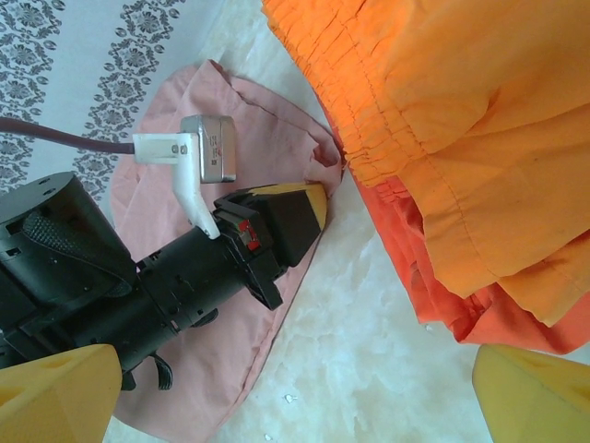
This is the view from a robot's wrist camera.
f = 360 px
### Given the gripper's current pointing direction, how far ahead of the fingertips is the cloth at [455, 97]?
99 millimetres

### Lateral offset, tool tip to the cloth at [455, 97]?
71 millimetres to the right

